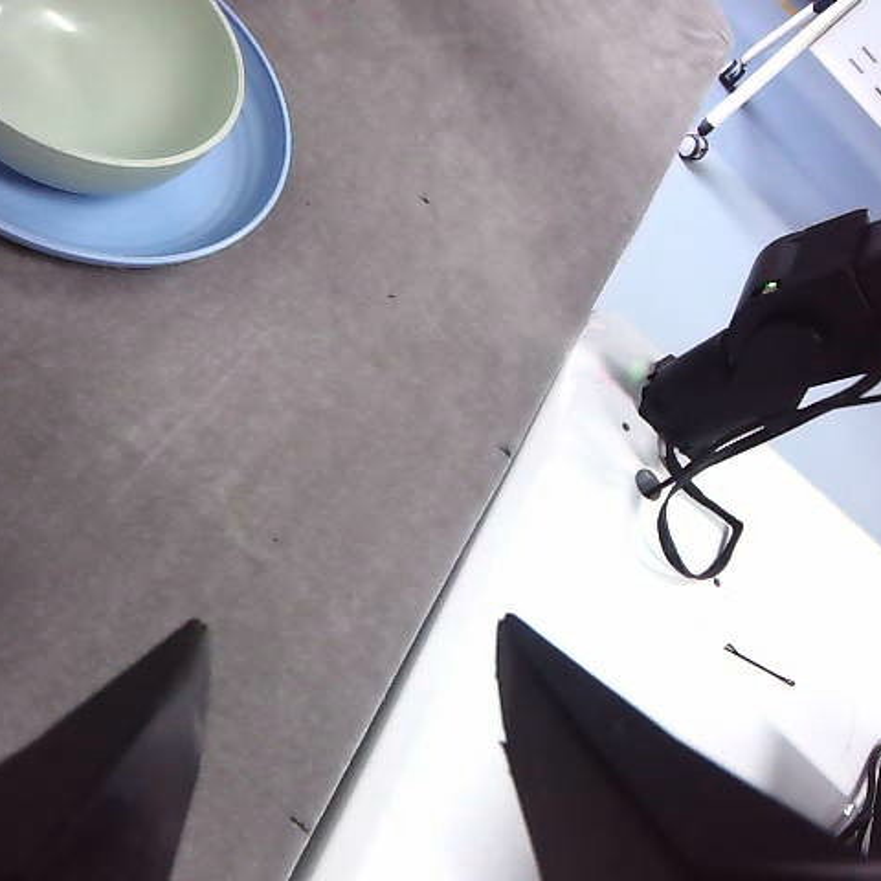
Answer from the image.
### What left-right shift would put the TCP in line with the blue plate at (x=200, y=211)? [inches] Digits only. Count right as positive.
-3.0

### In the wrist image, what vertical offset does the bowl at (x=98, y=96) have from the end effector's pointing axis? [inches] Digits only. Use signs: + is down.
-3.4

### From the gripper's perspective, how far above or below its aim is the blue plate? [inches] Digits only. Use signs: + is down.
-1.3

